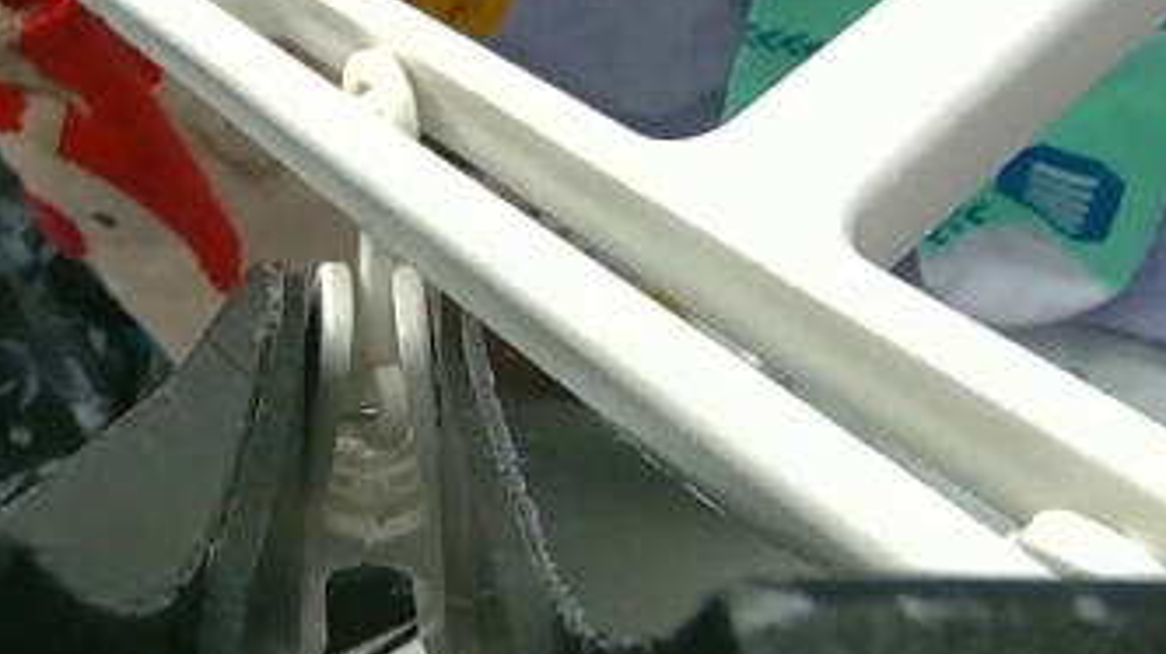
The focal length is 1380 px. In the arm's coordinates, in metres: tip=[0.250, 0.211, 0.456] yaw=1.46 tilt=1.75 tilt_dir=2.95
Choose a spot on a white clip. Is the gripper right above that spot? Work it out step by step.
White clip: at (397, 407)
Spot straight below the gripper: (376, 305)
Offset right in the picture ≈ 0.005 m
Offset up in the picture ≈ -0.022 m
Picture right, in the arm's axes = (cos(yaw), sin(yaw)) = (cos(1.46), sin(1.46)) = (0.111, 0.994)
Picture up, in the arm's axes = (-sin(yaw), cos(yaw)) = (-0.994, 0.111)
Move = offset right * picture right + offset up * picture up = 0.005 * (0.111, 0.994) + (-0.022) * (-0.994, 0.111) = (0.022, 0.003) m
Goal = tip + move = (0.250, 0.211) + (0.022, 0.003) = (0.272, 0.214) m
Length of the move = sqrt(0.022^2 + 0.003^2) = 0.022 m
Lined up (within 0.02 m)? 0.022 >= 0.02, so no
